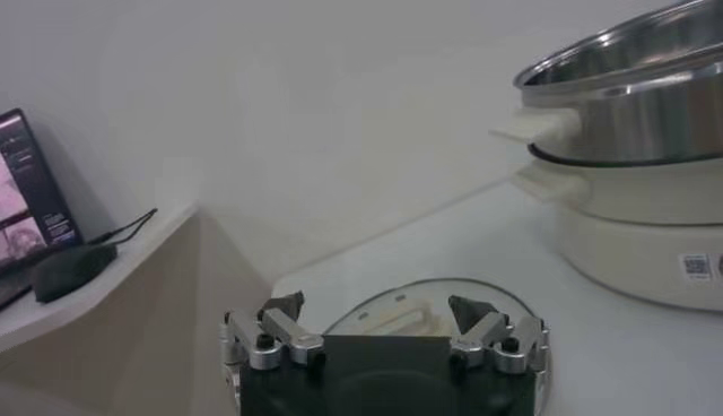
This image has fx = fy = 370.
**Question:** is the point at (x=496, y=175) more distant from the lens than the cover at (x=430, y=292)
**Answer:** yes

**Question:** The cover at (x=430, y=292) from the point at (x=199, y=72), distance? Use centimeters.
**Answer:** 50.4 centimeters

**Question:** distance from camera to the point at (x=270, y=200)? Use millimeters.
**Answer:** 683 millimeters

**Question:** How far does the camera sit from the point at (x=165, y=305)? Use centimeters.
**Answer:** 72.8 centimeters

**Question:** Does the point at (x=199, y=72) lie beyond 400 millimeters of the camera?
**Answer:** yes

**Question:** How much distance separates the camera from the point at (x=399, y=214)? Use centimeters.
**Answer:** 70.7 centimeters

